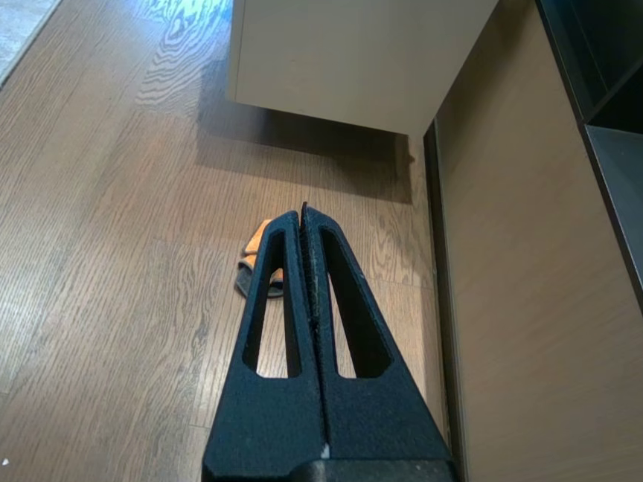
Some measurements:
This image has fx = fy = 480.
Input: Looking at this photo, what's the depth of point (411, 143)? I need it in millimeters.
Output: approx. 1097 millimeters
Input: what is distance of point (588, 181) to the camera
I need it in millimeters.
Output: approx. 550 millimeters
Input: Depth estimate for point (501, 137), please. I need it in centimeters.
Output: approx. 76.2 centimeters
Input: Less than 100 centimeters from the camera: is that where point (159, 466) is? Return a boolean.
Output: true
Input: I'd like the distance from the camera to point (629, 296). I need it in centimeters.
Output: approx. 46.4 centimeters
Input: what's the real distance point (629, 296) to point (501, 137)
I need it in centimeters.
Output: approx. 36.3 centimeters
